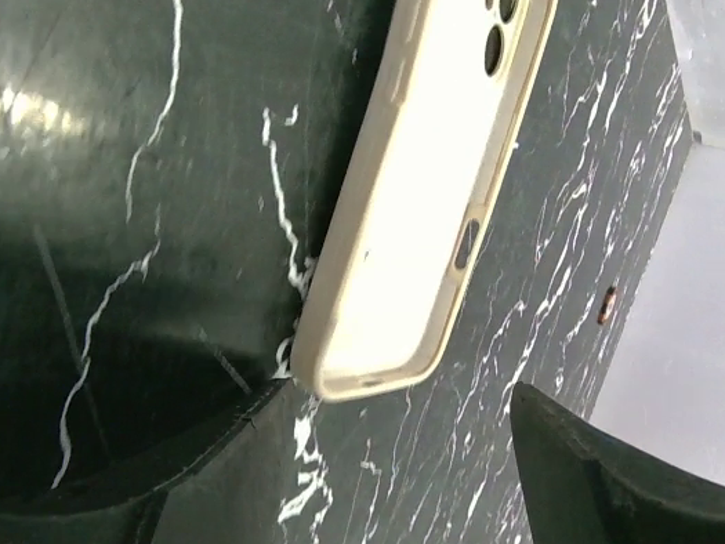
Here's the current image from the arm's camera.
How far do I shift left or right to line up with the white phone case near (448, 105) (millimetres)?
right by 14 mm

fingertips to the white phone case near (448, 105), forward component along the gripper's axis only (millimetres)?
79 mm

